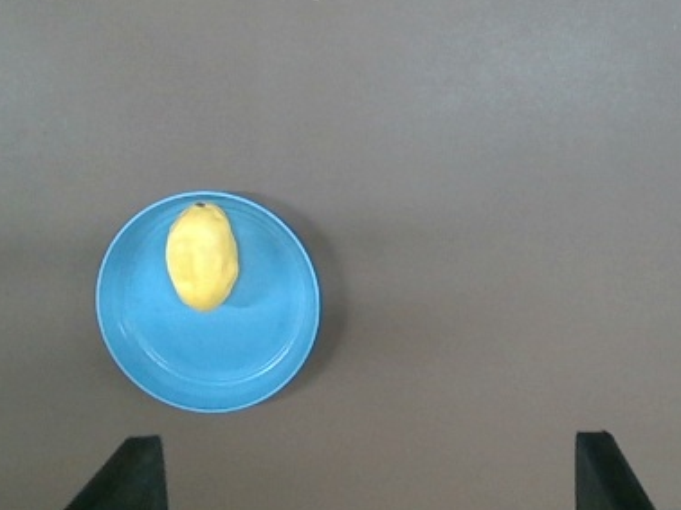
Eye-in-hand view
Input: So is the spot at (501, 292) further from the camera than 100 cm, would you say?
Output: No
Input: So how far away from us is the spot at (258, 343) in this picture? Give it in cm.
Output: About 64.7 cm
Input: Tell me if the spot at (22, 81) is beyond 100 cm from the camera.
Output: No
Input: what is distance between the spot at (231, 137) and the spot at (258, 446)
Give it in cm.
Output: About 28.5 cm
Input: Estimate how far from the lens the spot at (537, 249) is. Give it in cm.
Output: About 60.9 cm
Input: How far is the spot at (231, 137) from where the picture was taken? Give it in cm.
Output: About 62.5 cm
Input: How far is the spot at (258, 446) from where the picture was taken? Give it in cm.
Output: About 67.4 cm
